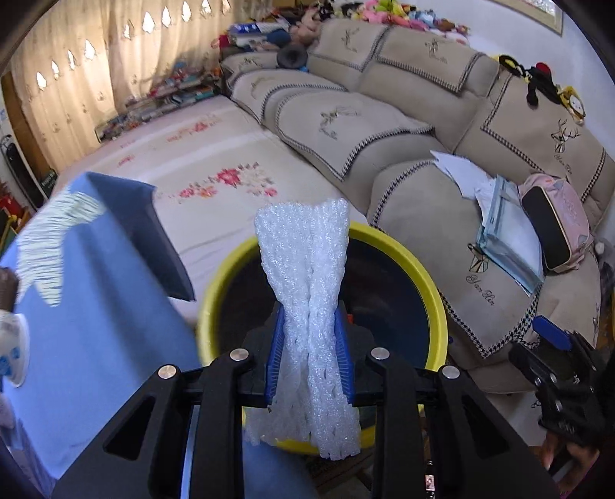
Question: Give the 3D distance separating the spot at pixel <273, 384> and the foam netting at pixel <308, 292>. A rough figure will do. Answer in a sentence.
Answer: The real-world distance between the spot at pixel <273, 384> and the foam netting at pixel <308, 292> is approximately 0.06 metres.

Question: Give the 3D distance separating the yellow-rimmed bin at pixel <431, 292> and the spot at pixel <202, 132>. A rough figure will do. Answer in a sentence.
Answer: The real-world distance between the yellow-rimmed bin at pixel <431, 292> and the spot at pixel <202, 132> is approximately 1.62 metres.

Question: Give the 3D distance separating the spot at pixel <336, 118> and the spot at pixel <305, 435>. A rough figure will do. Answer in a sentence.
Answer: The real-world distance between the spot at pixel <336, 118> and the spot at pixel <305, 435> is approximately 1.01 metres.

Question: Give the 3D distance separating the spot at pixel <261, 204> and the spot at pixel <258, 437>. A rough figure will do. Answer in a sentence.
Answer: The real-world distance between the spot at pixel <261, 204> and the spot at pixel <258, 437> is approximately 0.91 metres.

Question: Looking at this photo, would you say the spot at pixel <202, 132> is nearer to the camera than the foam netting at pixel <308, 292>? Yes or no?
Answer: no

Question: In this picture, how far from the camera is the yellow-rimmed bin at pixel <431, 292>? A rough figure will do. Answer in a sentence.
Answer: The yellow-rimmed bin at pixel <431, 292> sits 0.22 metres from the camera.

